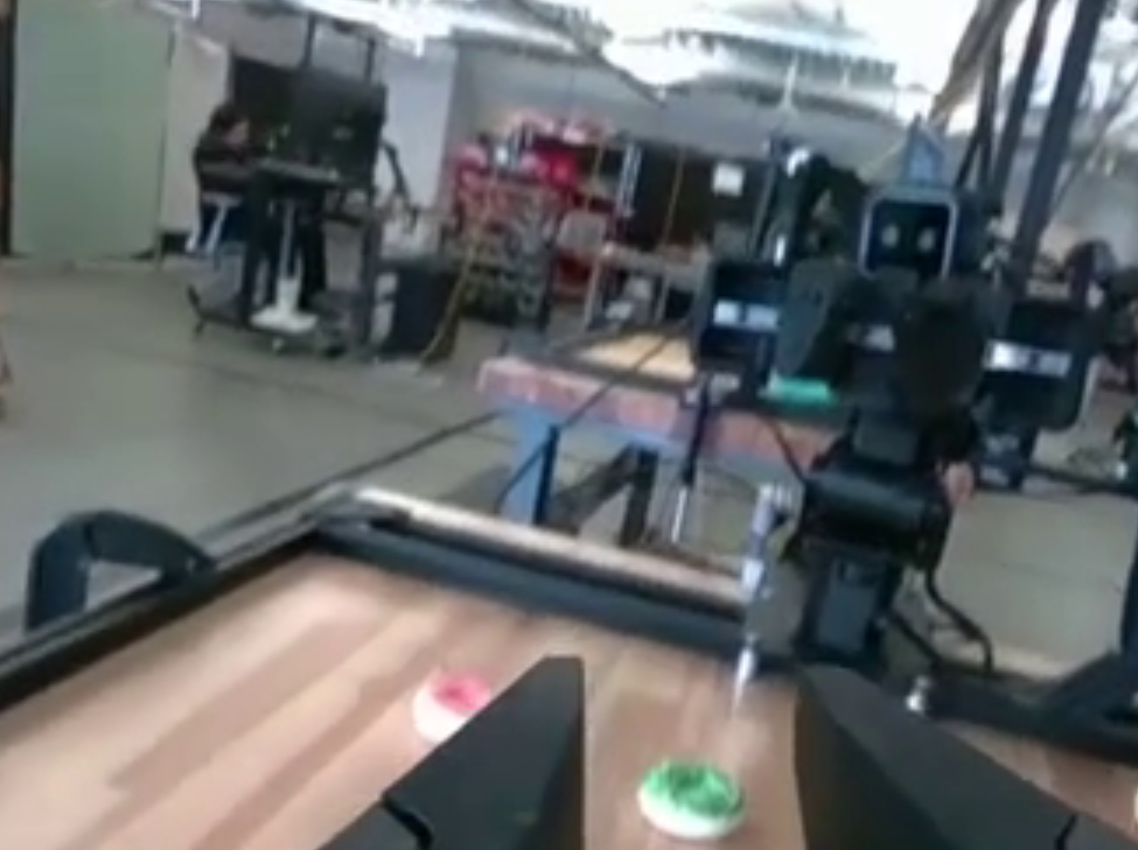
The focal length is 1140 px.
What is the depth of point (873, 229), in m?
0.581
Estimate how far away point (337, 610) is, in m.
0.712
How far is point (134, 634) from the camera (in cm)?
60.7
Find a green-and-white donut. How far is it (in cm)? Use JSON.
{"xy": [691, 795], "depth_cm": 53.6}
